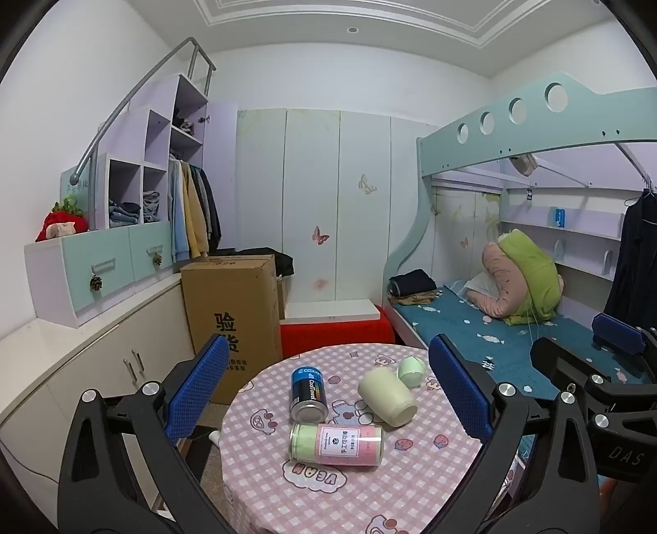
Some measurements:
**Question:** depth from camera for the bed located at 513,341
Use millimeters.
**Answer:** That's 1061 mm.

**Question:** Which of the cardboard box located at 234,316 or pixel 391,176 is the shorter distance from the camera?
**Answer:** The cardboard box located at 234,316 is nearer the lens.

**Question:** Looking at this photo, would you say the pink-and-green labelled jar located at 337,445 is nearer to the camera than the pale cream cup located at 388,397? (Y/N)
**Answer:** Y

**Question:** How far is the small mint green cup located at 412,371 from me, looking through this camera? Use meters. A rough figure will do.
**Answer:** Roughly 0.47 m from the viewpoint.

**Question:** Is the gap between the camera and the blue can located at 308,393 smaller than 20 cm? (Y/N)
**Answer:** N

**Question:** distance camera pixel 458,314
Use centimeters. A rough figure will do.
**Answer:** 149 cm.

